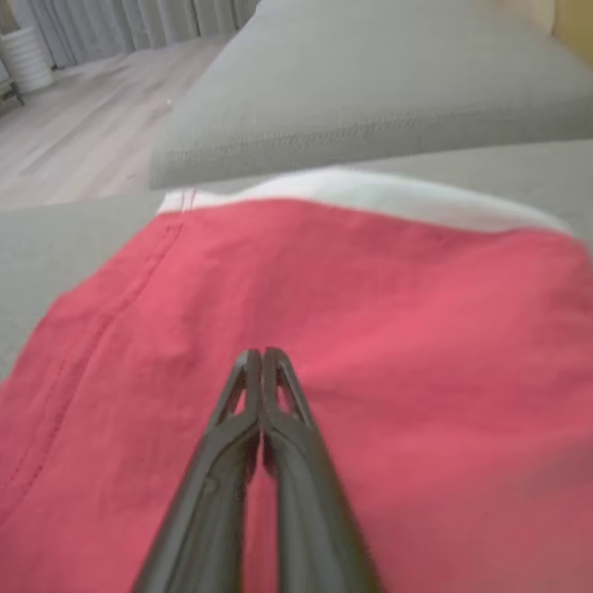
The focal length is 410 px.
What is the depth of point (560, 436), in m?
0.082
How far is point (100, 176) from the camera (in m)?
1.394
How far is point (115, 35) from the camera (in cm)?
320.2
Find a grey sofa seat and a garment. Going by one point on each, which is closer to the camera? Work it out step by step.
Grey sofa seat: at (349, 81), depth ≈ 47.8 cm
Garment: at (415, 282), depth ≈ 12.6 cm
Comparison: 12.6 < 47.8
Answer: garment
